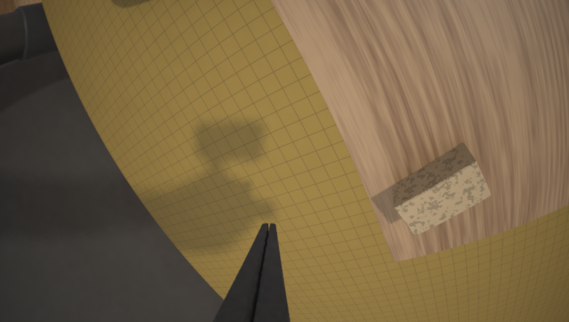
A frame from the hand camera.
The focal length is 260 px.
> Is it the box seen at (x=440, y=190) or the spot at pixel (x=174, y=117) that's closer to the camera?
the box seen at (x=440, y=190)
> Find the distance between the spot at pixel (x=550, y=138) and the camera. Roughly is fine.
12 centimeters
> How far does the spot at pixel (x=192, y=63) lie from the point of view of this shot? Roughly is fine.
19 centimeters
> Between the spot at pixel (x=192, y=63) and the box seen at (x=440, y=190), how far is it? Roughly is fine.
20 centimeters
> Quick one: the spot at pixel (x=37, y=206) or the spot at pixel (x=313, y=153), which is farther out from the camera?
the spot at pixel (x=37, y=206)
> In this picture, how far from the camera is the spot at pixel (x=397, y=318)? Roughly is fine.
26 centimeters
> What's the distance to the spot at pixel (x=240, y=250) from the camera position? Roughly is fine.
27 centimeters
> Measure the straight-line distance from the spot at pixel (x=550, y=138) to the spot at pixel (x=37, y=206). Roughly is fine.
64 centimeters
